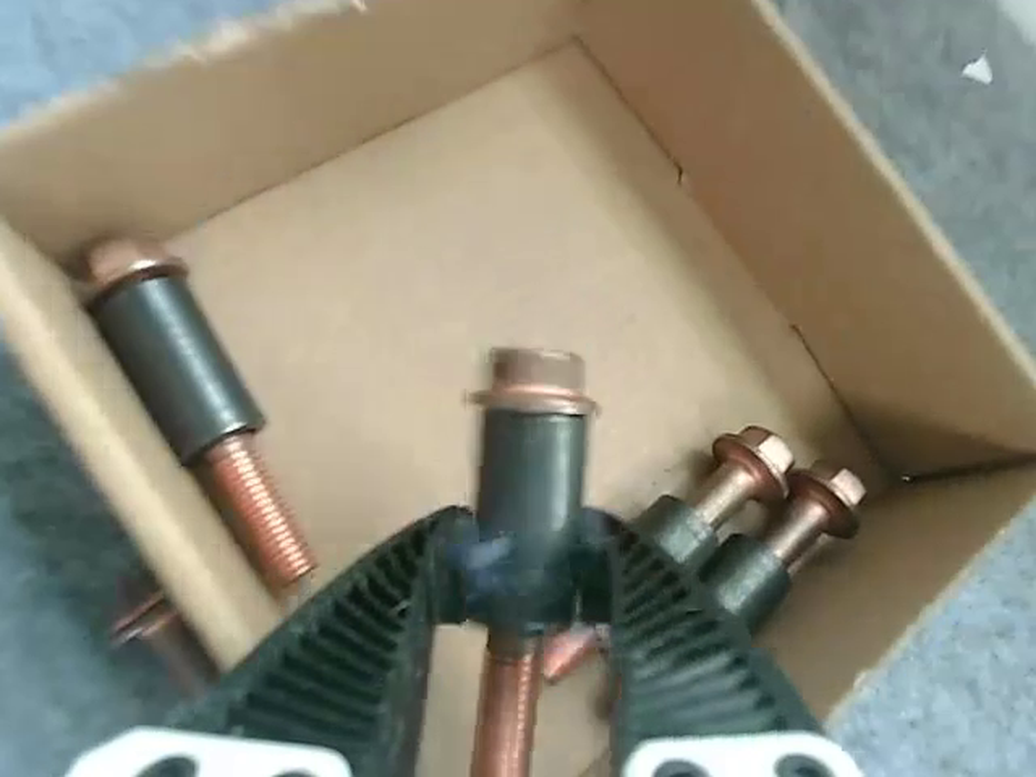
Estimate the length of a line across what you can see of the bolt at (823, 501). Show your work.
Real size ≈ 2.3 cm
Edges: (802, 556), (837, 467)
Size in pixels = √((837 − 802)² + (556 − 467)²) = 96 px
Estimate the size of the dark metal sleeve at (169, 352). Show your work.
Real size ≈ 3.3 cm
Edges: (129, 283), (219, 437)
Size in pixels = √((219 − 129)² + (437 − 283)²) = 178 px
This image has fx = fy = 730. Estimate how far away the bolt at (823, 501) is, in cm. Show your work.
Distance = focal length × real size / size in pixels = 730 × 2.3 / 96 = 17.5 cm
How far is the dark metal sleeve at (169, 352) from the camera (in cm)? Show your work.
Distance = focal length × real size / size in pixels = 730 × 3.3 / 178 = 13.5 cm
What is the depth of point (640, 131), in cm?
20.4
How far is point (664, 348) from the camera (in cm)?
19.1
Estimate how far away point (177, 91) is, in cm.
12.2
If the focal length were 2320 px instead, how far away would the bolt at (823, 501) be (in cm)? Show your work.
Distance = focal length × real size / size in pixels = 2320 × 2.3 / 96 = 55.6 cm
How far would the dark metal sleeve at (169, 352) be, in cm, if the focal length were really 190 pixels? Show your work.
Distance = focal length × real size / size in pixels = 190 × 3.3 / 178 = 3.5 cm
